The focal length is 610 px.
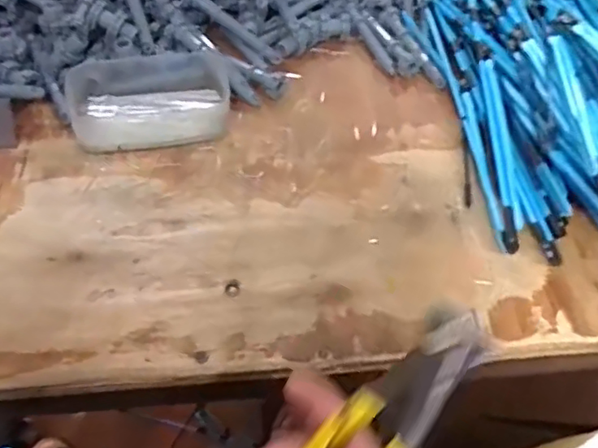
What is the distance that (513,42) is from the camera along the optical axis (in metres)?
0.492

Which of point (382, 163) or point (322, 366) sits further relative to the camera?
point (382, 163)

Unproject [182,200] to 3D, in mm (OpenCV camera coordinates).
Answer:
(-86, -18, 449)

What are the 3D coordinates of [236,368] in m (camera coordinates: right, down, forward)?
(-0.039, 0.090, 0.376)

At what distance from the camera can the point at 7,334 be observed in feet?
1.273

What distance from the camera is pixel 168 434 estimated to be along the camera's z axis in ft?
3.873

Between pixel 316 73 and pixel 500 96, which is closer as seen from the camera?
pixel 500 96

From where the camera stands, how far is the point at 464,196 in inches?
18.31

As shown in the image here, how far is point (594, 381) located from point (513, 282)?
20.21 inches

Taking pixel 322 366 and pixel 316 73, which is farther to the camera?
pixel 316 73

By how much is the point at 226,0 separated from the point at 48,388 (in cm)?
36.4

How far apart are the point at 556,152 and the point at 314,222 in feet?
0.586

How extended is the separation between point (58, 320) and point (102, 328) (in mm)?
31

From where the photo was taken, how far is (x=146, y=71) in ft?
1.717

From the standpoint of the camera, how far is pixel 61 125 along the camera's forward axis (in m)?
0.510

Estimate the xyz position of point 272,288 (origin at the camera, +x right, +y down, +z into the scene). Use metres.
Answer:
(-0.018, 0.043, 0.407)

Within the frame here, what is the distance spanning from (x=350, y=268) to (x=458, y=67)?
21.6 centimetres

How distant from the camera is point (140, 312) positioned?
0.395m

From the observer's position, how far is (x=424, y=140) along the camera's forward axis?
1.637 ft

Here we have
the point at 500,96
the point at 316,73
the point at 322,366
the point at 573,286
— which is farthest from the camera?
the point at 316,73

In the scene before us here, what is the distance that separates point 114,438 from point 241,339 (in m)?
0.881

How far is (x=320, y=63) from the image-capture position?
542 mm

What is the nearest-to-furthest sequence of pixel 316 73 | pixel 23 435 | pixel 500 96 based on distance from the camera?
pixel 500 96 → pixel 316 73 → pixel 23 435
